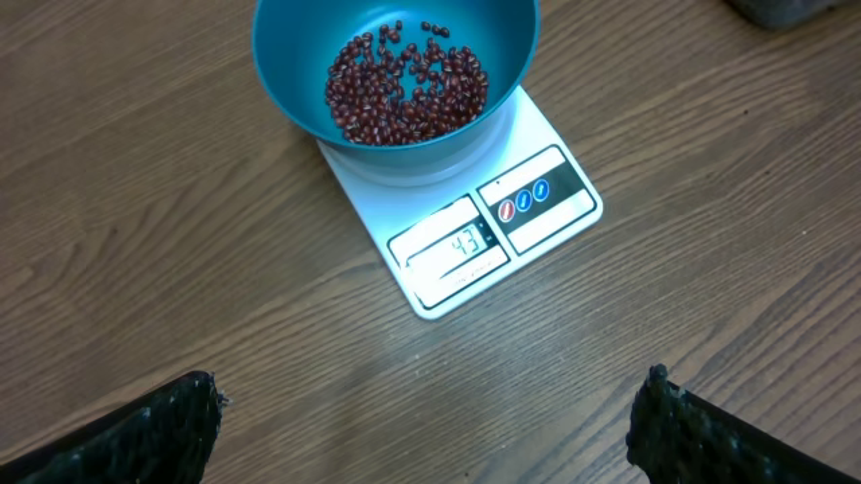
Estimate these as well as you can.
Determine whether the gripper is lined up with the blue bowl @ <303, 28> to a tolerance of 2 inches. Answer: no
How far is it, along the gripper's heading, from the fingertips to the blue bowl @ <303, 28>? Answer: 10.0 inches
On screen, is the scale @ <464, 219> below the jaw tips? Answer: no
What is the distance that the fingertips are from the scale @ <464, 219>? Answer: 8.6 inches
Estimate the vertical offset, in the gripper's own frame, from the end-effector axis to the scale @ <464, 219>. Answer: down by 1.9 inches
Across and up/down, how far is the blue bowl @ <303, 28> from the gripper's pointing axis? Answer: left by 3.4 inches / up by 2.9 inches
